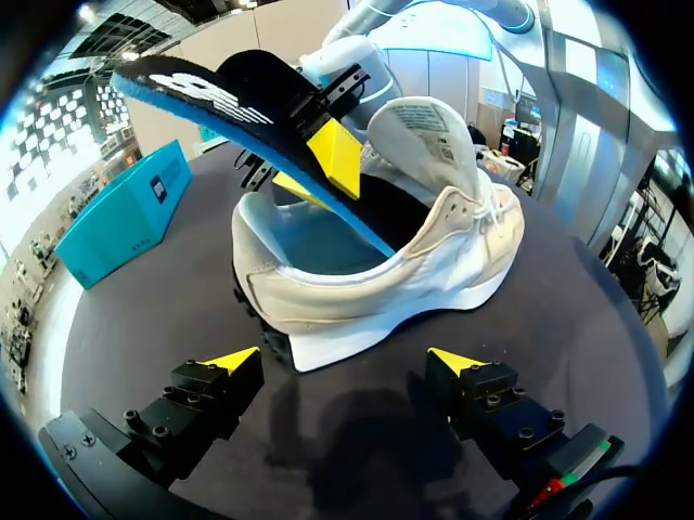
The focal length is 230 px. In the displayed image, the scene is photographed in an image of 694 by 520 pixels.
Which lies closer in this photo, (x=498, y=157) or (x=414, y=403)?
(x=414, y=403)

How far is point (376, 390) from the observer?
0.15 metres

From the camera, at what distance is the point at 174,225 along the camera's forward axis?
0.35 m

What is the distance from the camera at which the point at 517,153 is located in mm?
1663

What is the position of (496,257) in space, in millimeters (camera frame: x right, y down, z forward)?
(124, -7, 159)

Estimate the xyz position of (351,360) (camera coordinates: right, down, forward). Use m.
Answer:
(0.005, 0.073, 0.167)

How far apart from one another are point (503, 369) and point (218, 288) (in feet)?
0.86

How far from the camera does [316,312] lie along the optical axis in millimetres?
127

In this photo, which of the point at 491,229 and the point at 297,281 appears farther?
the point at 491,229

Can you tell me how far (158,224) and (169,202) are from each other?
3.52 inches

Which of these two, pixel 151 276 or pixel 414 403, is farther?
pixel 151 276

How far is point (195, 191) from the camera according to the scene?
451 mm

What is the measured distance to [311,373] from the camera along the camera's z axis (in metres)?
0.16

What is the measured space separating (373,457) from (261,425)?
0.277 ft

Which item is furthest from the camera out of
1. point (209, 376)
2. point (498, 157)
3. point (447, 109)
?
point (498, 157)

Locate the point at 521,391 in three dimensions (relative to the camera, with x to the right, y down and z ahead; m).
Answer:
(0.064, 0.046, 0.055)

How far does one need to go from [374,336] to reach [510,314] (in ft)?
0.44

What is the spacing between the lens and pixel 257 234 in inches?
4.15

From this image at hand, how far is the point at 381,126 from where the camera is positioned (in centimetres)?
13.5

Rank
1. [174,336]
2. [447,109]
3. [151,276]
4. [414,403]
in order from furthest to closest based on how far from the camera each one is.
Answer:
[151,276]
[174,336]
[414,403]
[447,109]

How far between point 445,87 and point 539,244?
2593 millimetres

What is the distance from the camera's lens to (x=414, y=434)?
0.12 metres
